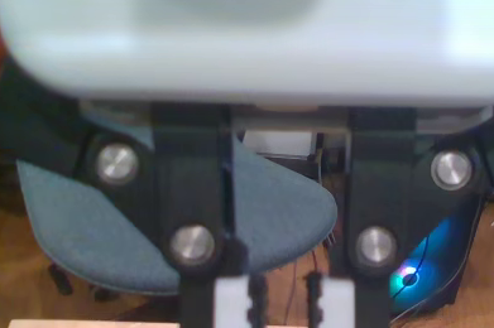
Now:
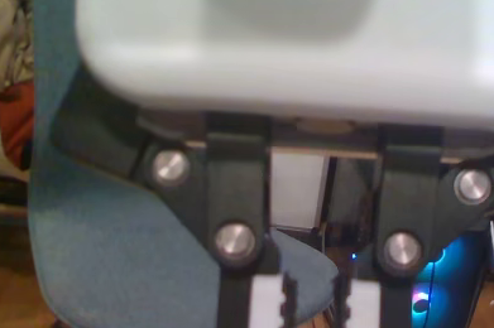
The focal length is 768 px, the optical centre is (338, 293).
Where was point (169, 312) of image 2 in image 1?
hidden
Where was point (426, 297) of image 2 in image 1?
hidden
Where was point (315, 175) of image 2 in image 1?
hidden
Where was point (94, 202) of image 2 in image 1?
hidden
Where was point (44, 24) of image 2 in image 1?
out of view
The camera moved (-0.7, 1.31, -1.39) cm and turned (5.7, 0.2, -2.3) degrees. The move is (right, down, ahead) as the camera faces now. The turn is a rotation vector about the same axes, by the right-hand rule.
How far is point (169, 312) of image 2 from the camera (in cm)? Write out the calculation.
Same point in image 1: hidden, so can't triangulate
Estimated depth: about 127.0 cm
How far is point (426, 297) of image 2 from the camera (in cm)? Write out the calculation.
Same point in image 1: hidden, so can't triangulate
Estimated depth: about 178.9 cm
